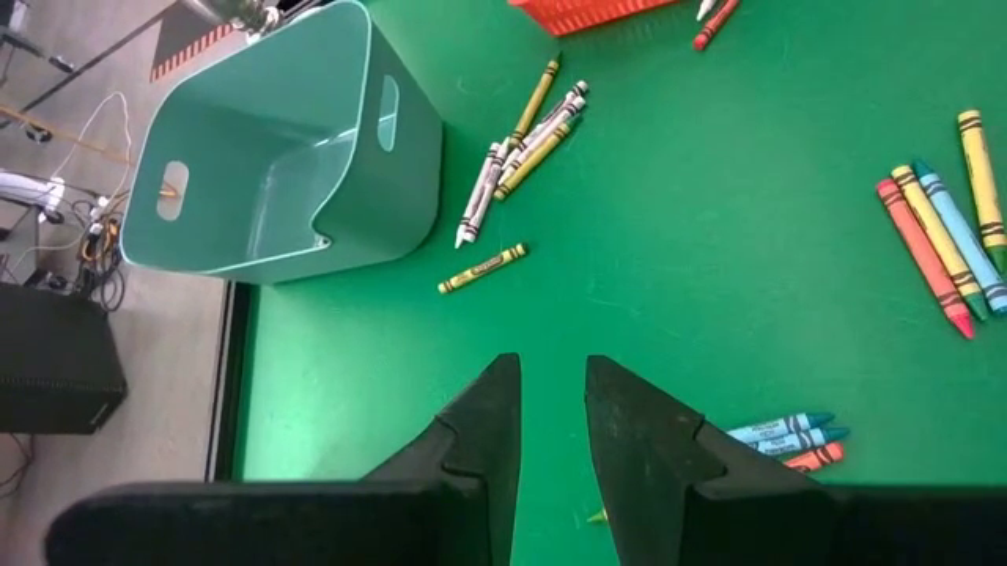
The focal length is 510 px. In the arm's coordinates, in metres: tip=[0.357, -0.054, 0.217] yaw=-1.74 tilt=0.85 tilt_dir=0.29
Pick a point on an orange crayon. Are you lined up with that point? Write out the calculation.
Orange crayon: pixel (921, 249)
Where the gripper would land if lowered vertically: (700, 449)
Offset right in the picture: about 0.125 m
Offset up in the picture: about 0.093 m
Picture right, in the arm's axes = (cos(yaw), sin(yaw)) = (cos(-1.74), sin(-1.74)) = (-0.168, -0.986)
Picture up, in the arm's axes = (-sin(yaw), cos(yaw)) = (0.986, -0.168)
Move = offset right * picture right + offset up * picture up = 0.125 * (-0.168, -0.986) + 0.093 * (0.986, -0.168) = (0.071, -0.139) m
Target = tip + move = (0.357, -0.054) + (0.071, -0.139) = (0.428, -0.193) m
Distance to move = sqrt(0.071^2 + (-0.139)^2) = 0.156 m
Lined up (within 0.02 m)? 0.156 >= 0.02, so no
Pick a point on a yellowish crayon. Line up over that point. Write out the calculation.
Yellowish crayon: pixel (515, 252)
Where the gripper would land if lowered vertically: (700, 449)
Offset right in the picture: about -0.111 m
Offset up in the picture: about 0.144 m
Picture right, in the arm's axes = (cos(yaw), sin(yaw)) = (cos(-1.74), sin(-1.74)) = (-0.168, -0.986)
Picture up, in the arm's axes = (-sin(yaw), cos(yaw)) = (0.986, -0.168)
Move = offset right * picture right + offset up * picture up = -0.111 * (-0.168, -0.986) + 0.144 * (0.986, -0.168) = (0.161, 0.085) m
Target = tip + move = (0.357, -0.054) + (0.161, 0.085) = (0.518, 0.031) m
Distance to move = sqrt(0.161^2 + 0.085^2) = 0.182 m
Already lined up (within 0.02 m)? 0.182 >= 0.02, so no
